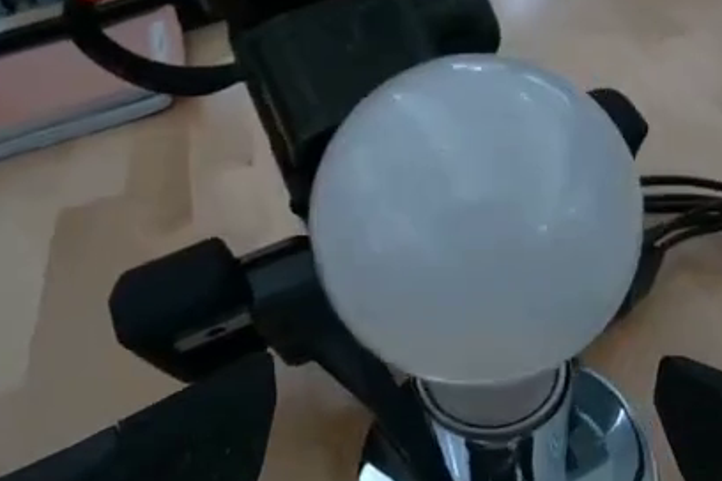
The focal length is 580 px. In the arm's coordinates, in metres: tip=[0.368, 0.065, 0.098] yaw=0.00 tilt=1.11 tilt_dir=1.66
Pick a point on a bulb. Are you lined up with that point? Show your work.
Bulb: at (476, 193)
Where the gripper would land, going straight down: (479, 428)
Offset right in the picture ≈ 0.005 m
Offset up in the picture ≈ 0.010 m
Picture right, in the arm's axes = (cos(yaw), sin(yaw)) = (cos(0.00), sin(0.00)) = (1.000, 0.000)
Picture up, in the arm's axes = (-sin(yaw), cos(yaw)) = (0.000, 1.000)
Move = offset right * picture right + offset up * picture up = 0.005 * (1.000, 0.000) + 0.010 * (0.000, 1.000) = (0.005, 0.010) m
Goal = tip + move = (0.368, 0.065) + (0.005, 0.010) = (0.373, 0.075) m
Length of the move = sqrt(0.005^2 + 0.010^2) = 0.011 m
Lined up (within 0.02 m)? 0.011 < 0.02, so yes
